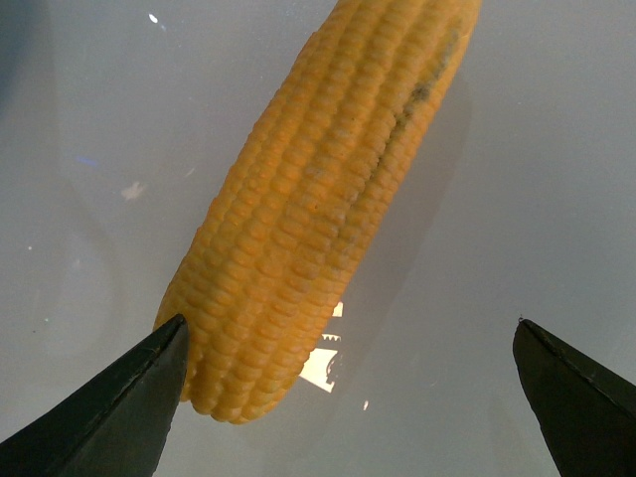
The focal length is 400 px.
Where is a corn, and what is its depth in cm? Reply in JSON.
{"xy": [283, 238], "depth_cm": 9.9}
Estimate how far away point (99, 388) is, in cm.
7.3
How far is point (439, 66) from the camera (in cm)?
10.5
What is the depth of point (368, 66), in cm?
10.0
